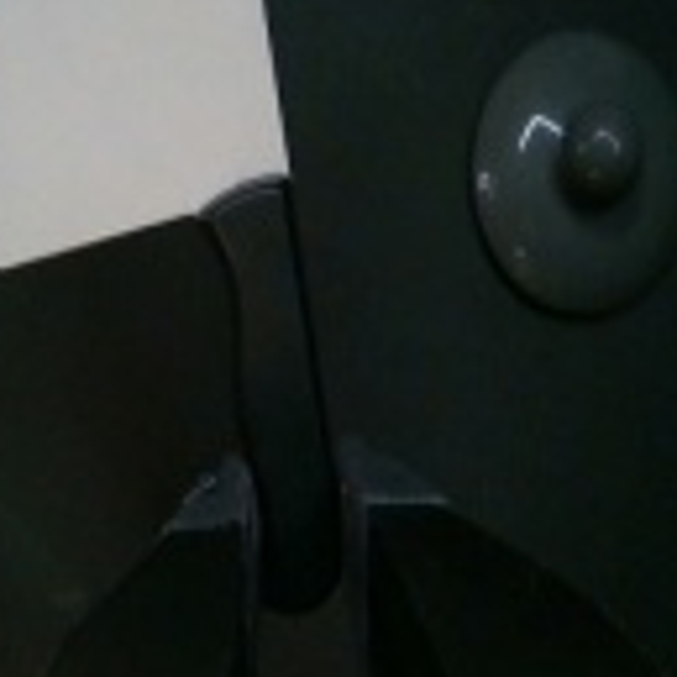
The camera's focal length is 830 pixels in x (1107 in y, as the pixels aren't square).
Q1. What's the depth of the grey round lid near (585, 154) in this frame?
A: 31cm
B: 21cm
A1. B

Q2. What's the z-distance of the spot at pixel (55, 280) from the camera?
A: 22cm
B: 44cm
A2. A

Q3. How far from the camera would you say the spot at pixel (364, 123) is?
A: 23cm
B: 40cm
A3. A

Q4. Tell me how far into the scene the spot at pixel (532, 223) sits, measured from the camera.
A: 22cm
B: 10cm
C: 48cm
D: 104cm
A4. A

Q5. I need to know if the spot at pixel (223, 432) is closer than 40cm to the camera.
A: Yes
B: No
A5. A

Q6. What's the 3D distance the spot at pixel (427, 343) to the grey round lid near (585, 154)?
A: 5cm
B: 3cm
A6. A

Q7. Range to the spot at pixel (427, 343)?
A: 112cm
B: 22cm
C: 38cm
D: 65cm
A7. B

